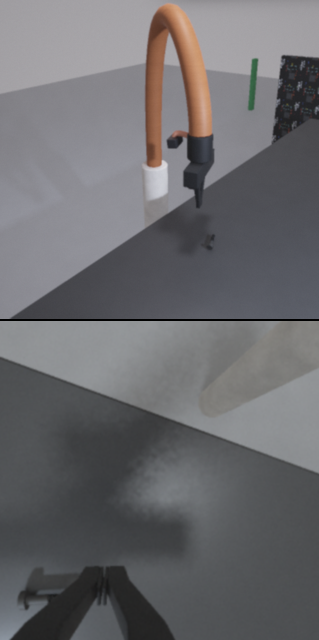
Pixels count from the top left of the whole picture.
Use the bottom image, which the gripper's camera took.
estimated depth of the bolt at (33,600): 20.0 centimetres.
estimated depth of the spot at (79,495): 21.0 centimetres.
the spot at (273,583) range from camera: 23.7 centimetres.
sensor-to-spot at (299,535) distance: 23.6 centimetres.
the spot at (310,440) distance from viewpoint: 89.4 centimetres.
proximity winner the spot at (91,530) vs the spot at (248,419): The spot at (91,530).
